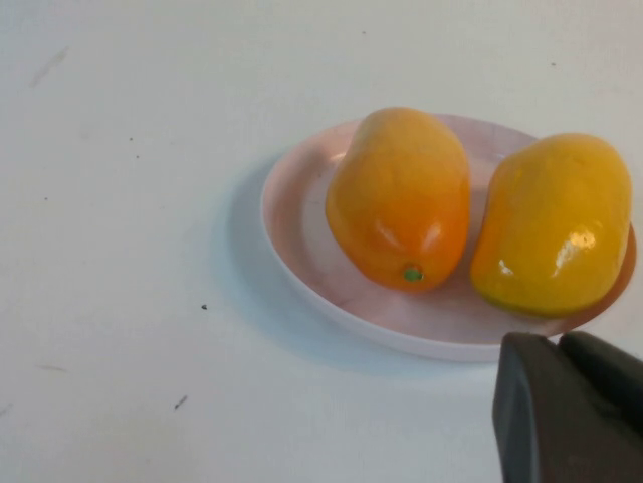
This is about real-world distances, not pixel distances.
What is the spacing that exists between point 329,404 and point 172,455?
0.208 feet

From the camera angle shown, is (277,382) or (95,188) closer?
(277,382)

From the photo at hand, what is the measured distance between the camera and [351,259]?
27.4cm

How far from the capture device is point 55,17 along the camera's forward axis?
0.525 metres

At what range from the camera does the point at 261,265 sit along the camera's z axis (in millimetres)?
307

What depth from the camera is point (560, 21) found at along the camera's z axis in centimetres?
56.1

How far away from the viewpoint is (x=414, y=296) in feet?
0.958

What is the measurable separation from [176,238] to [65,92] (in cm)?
18.3

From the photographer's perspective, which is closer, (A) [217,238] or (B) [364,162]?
(B) [364,162]

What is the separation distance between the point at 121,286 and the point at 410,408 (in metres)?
0.147

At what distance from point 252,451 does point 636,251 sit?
205 millimetres

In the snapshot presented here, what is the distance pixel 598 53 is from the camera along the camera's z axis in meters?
0.511

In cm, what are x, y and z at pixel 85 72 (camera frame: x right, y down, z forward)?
(-17.1, -13.4, 45.2)

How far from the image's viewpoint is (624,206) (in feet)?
0.901

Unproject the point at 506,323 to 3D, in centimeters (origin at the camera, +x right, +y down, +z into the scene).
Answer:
(8.6, 3.1, 28.0)

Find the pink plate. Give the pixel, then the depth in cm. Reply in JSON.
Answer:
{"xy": [300, 230], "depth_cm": 32.5}

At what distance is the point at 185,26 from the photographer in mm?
521

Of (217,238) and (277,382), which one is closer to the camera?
(277,382)
